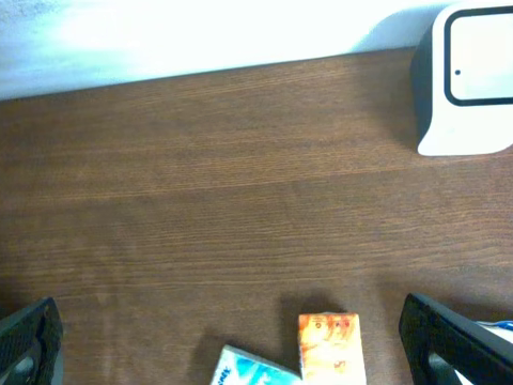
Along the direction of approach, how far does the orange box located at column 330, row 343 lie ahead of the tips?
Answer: 14.4 cm along the approach axis.
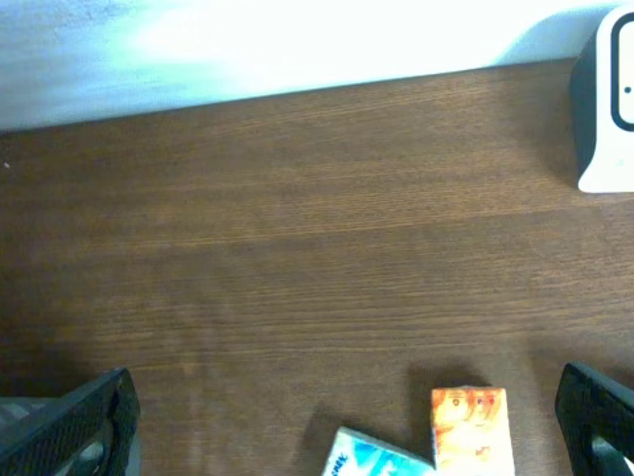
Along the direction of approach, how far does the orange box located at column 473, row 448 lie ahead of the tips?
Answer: 13.3 cm along the approach axis.
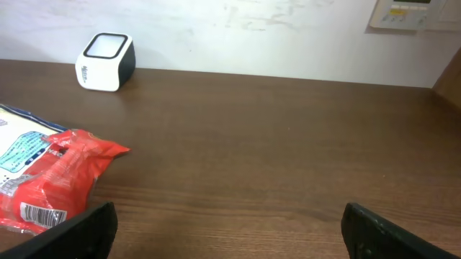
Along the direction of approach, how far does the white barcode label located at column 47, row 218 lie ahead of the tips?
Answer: 9.5 cm along the approach axis.
